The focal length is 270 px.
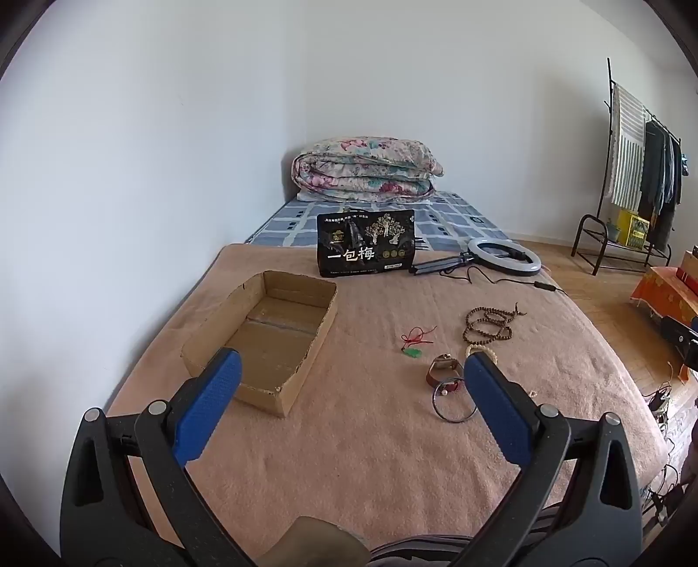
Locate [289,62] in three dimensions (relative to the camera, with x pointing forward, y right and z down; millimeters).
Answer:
(1046, -311, -1098)

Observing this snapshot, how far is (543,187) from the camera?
1609mm

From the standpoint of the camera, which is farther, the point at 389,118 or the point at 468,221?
the point at 389,118

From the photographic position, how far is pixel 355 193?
1285 mm

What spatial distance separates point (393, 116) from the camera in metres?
1.478

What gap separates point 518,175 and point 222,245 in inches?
76.23

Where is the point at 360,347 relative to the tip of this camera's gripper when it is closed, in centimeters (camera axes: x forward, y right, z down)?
(30.3, 1.7, 8.5)

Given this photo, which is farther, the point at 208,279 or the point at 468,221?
the point at 468,221

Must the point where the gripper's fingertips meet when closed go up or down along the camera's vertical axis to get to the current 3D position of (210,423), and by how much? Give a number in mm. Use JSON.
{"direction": "down", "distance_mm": 19}

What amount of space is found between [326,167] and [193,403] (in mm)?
1276

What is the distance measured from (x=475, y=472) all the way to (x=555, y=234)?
228.7 centimetres

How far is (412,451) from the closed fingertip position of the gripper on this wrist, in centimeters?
23.9

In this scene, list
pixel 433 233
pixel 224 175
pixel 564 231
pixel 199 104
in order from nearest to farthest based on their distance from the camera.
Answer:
1. pixel 199 104
2. pixel 224 175
3. pixel 433 233
4. pixel 564 231

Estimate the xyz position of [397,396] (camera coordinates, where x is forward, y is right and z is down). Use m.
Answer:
(0.345, 0.066, 0.170)

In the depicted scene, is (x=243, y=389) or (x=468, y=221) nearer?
(x=243, y=389)

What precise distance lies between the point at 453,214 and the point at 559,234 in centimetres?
140.7

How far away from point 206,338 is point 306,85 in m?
1.649

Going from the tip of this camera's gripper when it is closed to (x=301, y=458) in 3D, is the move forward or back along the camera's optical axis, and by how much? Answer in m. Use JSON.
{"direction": "forward", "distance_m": 0.131}

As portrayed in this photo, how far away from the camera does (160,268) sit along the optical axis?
451 millimetres

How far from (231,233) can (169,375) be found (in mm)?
526

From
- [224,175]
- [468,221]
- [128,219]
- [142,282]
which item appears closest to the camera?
[128,219]

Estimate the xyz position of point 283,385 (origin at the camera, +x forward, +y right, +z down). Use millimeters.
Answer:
(283, -76, 127)

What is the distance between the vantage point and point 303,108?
1421mm

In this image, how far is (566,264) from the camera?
1.484 metres

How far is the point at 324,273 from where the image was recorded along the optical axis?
2.074 feet

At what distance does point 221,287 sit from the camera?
1.890 feet

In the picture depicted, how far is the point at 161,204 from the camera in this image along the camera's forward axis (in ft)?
1.419
